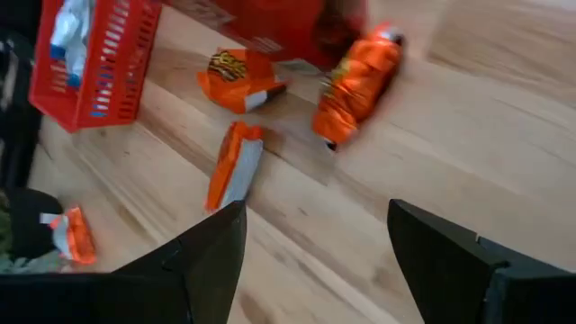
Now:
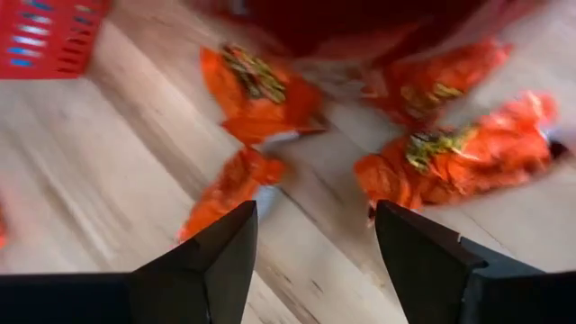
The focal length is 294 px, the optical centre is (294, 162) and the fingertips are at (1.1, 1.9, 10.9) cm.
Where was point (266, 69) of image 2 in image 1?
[233, 59]
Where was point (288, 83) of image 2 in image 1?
[245, 58]
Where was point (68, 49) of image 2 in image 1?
[125, 103]
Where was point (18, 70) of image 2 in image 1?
[96, 120]
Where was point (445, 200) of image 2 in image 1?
[366, 113]
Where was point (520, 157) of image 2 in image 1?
[380, 57]
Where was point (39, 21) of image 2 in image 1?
[107, 86]
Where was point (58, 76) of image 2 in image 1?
[120, 123]
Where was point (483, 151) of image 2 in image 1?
[361, 65]
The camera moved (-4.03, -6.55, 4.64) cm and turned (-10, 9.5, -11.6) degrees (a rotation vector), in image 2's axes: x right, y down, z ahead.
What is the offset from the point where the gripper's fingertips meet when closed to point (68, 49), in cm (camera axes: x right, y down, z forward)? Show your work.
Same point in image 1: (125, 103)
Lens distortion: small
With the camera's turn undone = (125, 103) rotated by (10, -9.5, 11.6) degrees = (63, -10)
Shift in y = -10 - 49 = -59 px
Pixels from centre = -10 - 162 = -172 px
Depth = (focal length * move down - pixels from centre * move ahead) / shift = (294 * (-6.55) - (-172) * 4.64) / (-59) = (-1925.7 - (-798.08)) / (-59) = -1127.62 / (-59) = 19.1 cm
Right of the camera: about -14.9 cm
Down from the camera: about -7.4 cm
Offset = (right, down, depth) - fingertips = (-14.9, -7.4, 19.1) - (1.1, 1.9, 10.9) = (-16.0, -9.3, 8.2) cm
If I closed now, would that point be between the fingertips? no
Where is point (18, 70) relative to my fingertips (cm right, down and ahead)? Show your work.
Same point in image 1: (96, 120)
Lens distortion: small
With the camera's turn undone = (96, 120) rotated by (10, -9.5, 11.6) degrees = (22, 2)
Shift in y = 2 - 70 = -68 px
Pixels from centre = 2 - 162 = -160 px
Depth = (focal length * move down - pixels from centre * move ahead) / shift = (294 * (-6.55) - (-160) * 4.64) / (-68) = (-1925.7 - (-742.4)) / (-68) = -1183.3 / (-68) = 17.4 cm
Right of the camera: about -16.6 cm
Down from the camera: about -5.5 cm
Offset = (right, down, depth) - fingertips = (-16.6, -5.5, 17.4) - (1.1, 1.9, 10.9) = (-17.7, -7.4, 6.5) cm
If I closed now, would that point be between the fingertips? no
